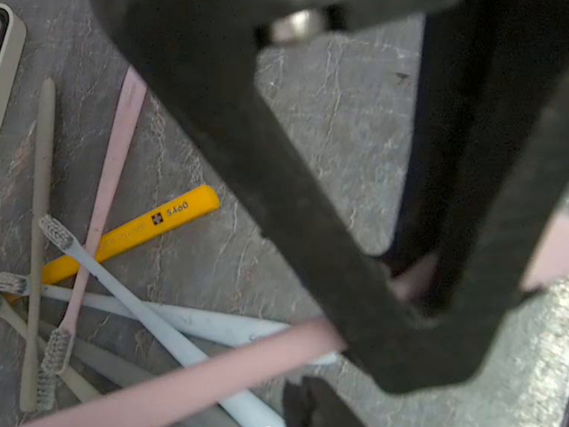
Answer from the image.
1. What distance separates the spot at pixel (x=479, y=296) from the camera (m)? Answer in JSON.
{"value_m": 0.085}
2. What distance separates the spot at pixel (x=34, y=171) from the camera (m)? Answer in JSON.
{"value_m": 0.291}
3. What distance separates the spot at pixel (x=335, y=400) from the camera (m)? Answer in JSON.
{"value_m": 0.101}
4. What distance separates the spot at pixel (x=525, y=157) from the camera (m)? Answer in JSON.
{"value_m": 0.072}
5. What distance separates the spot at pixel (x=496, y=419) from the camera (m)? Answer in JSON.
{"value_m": 0.268}
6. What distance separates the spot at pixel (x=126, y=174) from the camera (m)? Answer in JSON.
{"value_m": 0.289}
